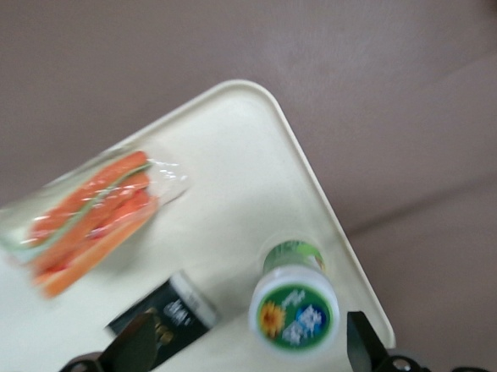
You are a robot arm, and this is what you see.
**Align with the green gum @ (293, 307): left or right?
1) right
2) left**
1)

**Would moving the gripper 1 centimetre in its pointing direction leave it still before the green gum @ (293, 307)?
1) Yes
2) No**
1)

